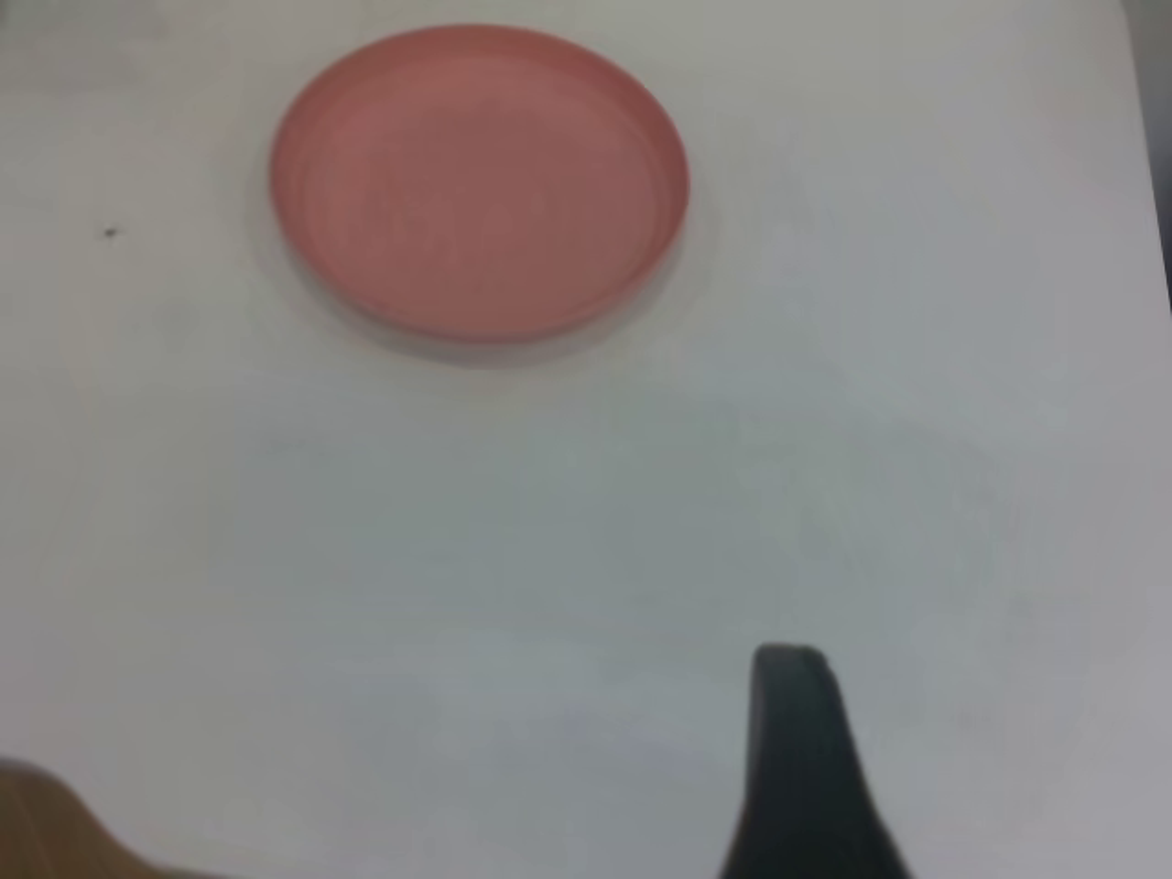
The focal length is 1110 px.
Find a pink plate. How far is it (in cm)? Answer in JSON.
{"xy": [482, 182], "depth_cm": 56.6}
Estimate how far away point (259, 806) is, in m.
0.407
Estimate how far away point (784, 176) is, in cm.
58.9
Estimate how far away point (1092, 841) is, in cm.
42.3
